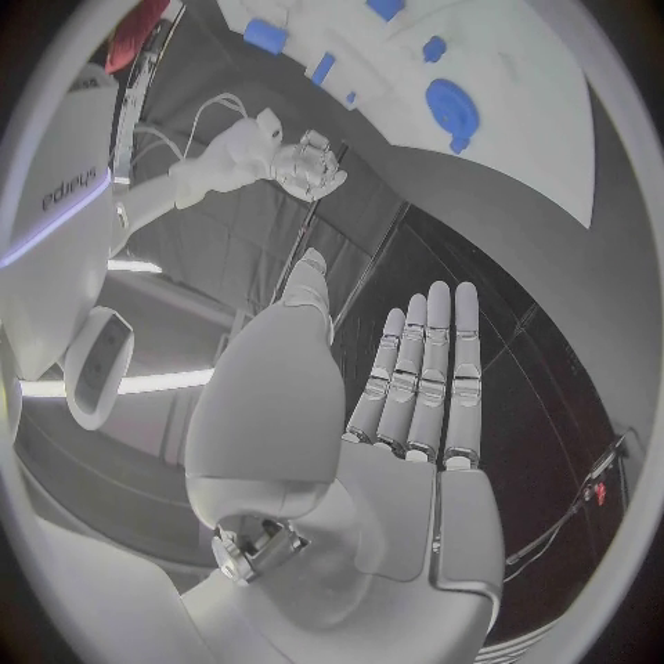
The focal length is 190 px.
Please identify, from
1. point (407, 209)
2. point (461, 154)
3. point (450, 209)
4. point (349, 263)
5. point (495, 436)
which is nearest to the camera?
point (461, 154)

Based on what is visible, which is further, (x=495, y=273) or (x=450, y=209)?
(x=495, y=273)

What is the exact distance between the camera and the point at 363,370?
1.069 meters

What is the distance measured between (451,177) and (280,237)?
3.330ft

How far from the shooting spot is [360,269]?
126.2cm

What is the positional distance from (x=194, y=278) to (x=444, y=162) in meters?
1.518

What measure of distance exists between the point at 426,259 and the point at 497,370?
1.640ft

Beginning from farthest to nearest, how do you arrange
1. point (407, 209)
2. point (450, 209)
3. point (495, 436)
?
point (407, 209) → point (495, 436) → point (450, 209)

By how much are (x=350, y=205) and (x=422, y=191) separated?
2.368ft

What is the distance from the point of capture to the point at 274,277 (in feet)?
4.023

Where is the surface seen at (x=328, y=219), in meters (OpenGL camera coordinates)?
(-0.047, 0.564, -1.097)

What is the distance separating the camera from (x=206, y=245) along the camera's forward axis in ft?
3.399

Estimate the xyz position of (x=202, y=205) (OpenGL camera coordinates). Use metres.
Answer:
(-0.767, 0.587, -0.835)

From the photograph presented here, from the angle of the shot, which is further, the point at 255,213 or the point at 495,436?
the point at 255,213

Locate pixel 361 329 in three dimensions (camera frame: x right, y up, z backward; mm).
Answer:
(155, 14, -1138)

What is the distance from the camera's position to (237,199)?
86.7 cm

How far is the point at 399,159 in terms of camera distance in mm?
367

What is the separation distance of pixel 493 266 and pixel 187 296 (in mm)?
2107

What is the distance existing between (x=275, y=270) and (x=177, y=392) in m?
1.349

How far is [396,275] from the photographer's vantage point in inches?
37.82

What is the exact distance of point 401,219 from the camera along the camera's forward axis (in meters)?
0.971

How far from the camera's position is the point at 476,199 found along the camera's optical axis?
233mm

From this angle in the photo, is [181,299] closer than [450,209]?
No
